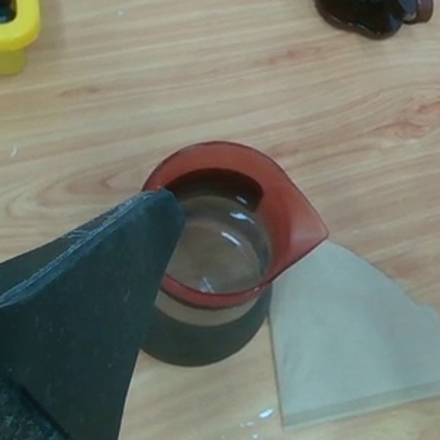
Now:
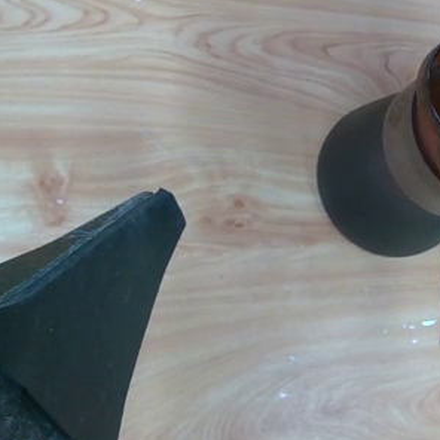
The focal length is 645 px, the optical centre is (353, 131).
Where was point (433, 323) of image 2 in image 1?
[271, 412]
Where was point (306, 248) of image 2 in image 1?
hidden
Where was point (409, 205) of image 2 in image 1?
[181, 324]
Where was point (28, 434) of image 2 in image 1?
on the gripper
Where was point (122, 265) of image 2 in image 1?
on the gripper
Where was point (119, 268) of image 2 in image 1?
on the gripper
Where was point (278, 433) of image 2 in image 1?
out of view
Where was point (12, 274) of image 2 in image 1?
on the gripper
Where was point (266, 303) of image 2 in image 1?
out of view
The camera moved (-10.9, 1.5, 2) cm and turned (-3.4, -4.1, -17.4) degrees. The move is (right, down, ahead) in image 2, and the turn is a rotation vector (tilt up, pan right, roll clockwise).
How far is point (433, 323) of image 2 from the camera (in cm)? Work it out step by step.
Match in image 1: (271, 412)
Lens distortion: small
With the camera's turn undone = (271, 412) rotated by (3.4, 4.1, 17.4) degrees = (246, 336)
Disparity in x = 246 - 433 = -187 px
Pixels from centre = 246 - 353 = -107 px
Depth = (focal length * move right - pixels from centre * move ahead) / disparity = (645 * (-10.9) - (-107) * 2) / (-187) = (-7030.5 - (-214)) / (-187) = -6816.5 / (-187) = 36.5 cm
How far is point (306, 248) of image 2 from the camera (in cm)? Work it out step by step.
Match in image 1: hidden, so can't triangulate
Depth by eye ~ 34.9 cm
